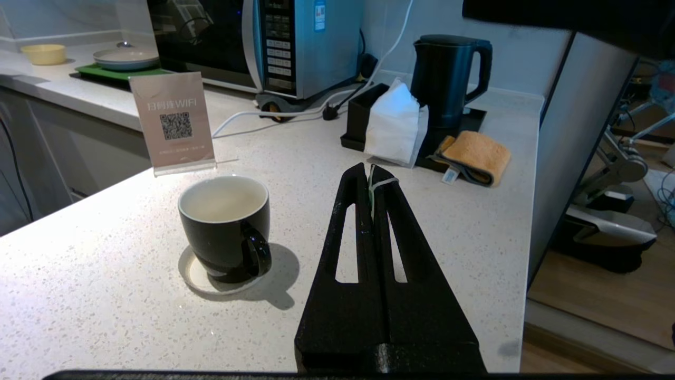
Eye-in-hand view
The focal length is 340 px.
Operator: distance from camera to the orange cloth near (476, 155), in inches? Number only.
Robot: 23.9
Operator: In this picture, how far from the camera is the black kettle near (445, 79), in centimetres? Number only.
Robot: 72.2
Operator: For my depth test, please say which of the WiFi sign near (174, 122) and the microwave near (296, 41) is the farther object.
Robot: microwave
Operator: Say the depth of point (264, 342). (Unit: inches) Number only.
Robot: 12.6
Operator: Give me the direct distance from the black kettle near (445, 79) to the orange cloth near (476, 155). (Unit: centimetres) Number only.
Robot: 20.9
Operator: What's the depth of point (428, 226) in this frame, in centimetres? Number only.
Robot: 48.3
